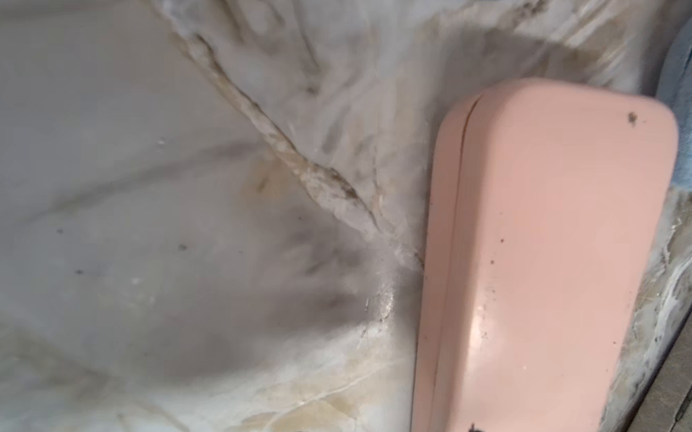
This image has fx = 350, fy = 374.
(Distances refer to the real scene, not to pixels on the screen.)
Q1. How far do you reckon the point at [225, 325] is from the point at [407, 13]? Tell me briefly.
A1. Roughly 10.0 cm.

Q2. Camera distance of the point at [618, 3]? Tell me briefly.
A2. 11.3 cm.

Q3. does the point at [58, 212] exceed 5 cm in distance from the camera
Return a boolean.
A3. true

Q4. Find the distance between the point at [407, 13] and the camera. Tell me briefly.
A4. The camera is 10.0 cm from the point at [407, 13].

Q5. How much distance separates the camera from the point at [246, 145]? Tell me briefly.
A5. 10.0 cm from the camera.

